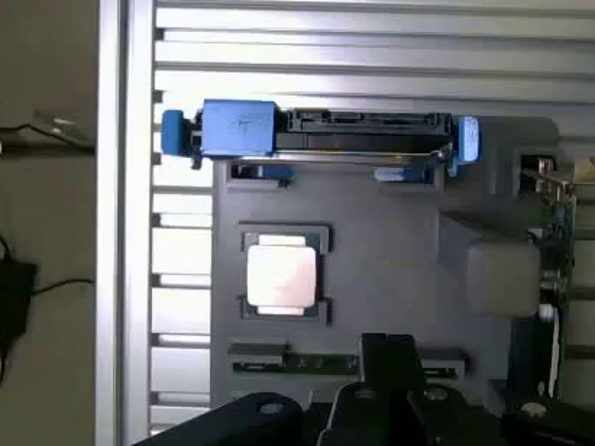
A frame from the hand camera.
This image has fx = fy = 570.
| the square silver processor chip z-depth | 349 millimetres |
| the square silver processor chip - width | 43 millimetres |
